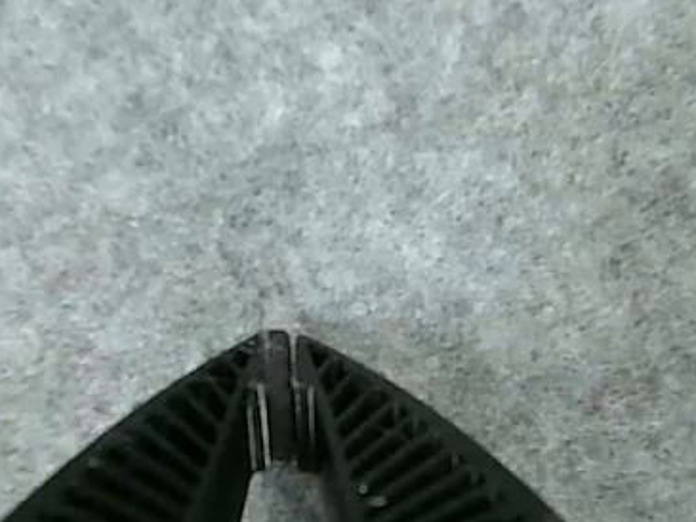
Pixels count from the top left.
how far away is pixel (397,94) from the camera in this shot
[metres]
Roughly 0.123 meters.
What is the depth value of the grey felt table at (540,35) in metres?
Roughly 0.123 meters.
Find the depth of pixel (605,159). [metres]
Roughly 0.128 meters.
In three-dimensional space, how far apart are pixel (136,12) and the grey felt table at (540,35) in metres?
Roughly 0.057 meters.
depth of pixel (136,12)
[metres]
Roughly 0.117 meters.
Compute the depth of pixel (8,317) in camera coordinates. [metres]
Roughly 0.126 meters.
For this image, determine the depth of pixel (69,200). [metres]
Roughly 0.123 meters.
